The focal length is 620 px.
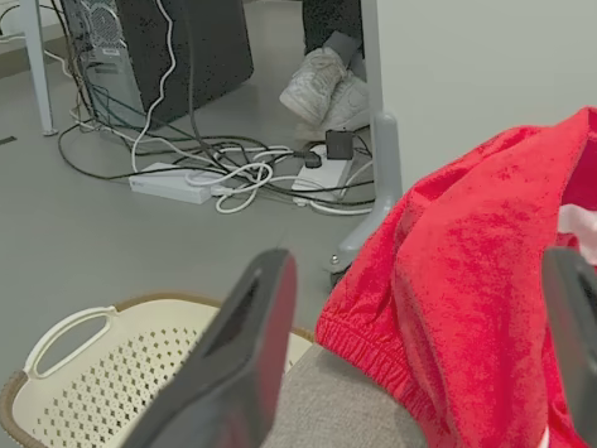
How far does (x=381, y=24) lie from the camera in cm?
93.3

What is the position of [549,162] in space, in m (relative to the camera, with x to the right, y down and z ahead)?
(0.091, -0.023, 0.214)

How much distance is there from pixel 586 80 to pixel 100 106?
4.366ft

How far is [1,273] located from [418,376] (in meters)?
1.16

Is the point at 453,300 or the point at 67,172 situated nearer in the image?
the point at 453,300

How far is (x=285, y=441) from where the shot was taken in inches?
10.89

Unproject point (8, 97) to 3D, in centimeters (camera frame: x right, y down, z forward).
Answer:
(-88.8, -39.8, 216.1)

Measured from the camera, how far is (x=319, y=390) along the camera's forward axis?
0.30 metres

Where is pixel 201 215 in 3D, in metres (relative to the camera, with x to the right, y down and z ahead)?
(-0.187, -0.019, 1.335)

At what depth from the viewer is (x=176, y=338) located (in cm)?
80.6

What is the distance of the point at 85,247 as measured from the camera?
1.28 meters

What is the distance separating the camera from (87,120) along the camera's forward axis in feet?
6.08

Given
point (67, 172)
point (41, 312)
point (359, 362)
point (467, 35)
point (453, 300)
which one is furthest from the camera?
point (67, 172)

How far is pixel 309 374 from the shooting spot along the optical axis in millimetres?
308

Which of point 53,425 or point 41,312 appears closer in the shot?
point 53,425

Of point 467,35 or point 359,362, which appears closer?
point 359,362

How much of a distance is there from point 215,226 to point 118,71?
60.8cm

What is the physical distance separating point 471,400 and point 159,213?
47.80 inches

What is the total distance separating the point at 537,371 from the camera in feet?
0.60

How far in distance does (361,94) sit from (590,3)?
72.6 cm

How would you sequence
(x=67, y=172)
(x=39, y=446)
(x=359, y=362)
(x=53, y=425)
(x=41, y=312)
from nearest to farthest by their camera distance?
(x=359, y=362), (x=39, y=446), (x=53, y=425), (x=41, y=312), (x=67, y=172)

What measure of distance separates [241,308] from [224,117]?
1.72 metres

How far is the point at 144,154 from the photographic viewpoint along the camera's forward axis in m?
1.62
